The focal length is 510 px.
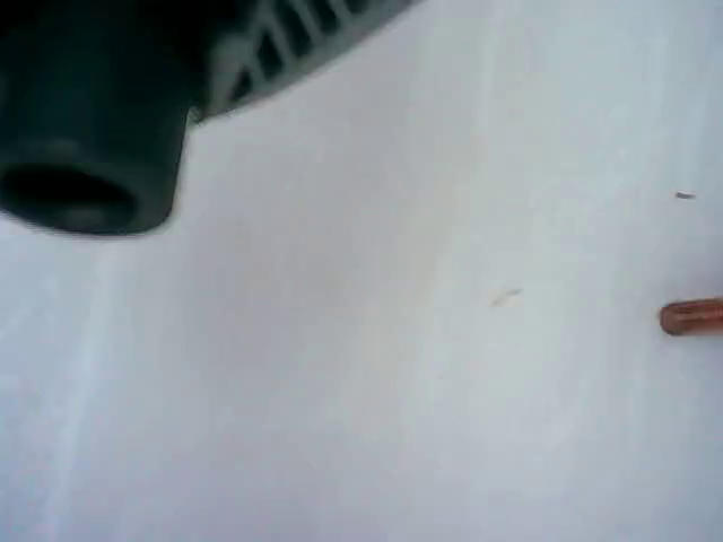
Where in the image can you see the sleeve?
(92, 148)

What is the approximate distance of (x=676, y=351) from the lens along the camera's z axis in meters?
0.226
